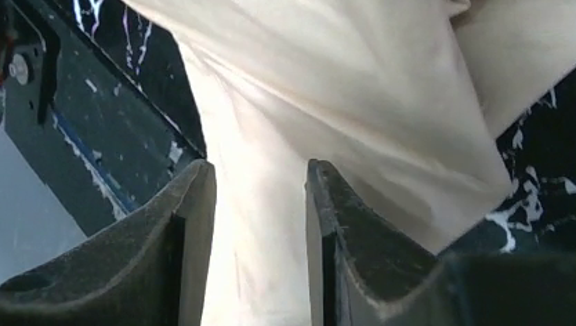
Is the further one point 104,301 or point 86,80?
point 86,80

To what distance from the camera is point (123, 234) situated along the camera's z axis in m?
0.097

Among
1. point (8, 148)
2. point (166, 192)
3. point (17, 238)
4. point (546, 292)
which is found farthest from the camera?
point (17, 238)

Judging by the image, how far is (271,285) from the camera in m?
0.166

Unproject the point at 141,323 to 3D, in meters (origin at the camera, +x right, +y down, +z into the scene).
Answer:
(-0.020, 0.022, 0.084)

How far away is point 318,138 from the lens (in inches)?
5.94

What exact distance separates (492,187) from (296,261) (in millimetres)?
54

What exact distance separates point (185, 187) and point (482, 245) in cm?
10.1

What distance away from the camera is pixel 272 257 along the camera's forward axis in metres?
0.165

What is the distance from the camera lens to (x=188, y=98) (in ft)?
0.874

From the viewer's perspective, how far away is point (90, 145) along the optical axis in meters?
0.349

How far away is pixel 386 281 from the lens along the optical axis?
7.6 centimetres

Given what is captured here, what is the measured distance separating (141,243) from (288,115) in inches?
2.71

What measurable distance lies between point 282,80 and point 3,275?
46.8 cm

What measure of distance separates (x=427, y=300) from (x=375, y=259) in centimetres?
4.4

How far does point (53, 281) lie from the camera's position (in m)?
0.076

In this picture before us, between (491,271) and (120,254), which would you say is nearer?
(491,271)

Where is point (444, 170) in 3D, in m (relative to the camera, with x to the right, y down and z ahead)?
(0.035, 0.002, 0.137)

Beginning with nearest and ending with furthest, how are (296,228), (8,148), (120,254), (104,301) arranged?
1. (104,301)
2. (120,254)
3. (296,228)
4. (8,148)

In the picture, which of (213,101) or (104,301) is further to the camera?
(213,101)

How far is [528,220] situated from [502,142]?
0.076 feet

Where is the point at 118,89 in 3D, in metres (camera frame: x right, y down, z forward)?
(-0.089, -0.039, 0.311)

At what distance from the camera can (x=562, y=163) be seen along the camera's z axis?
0.523ft
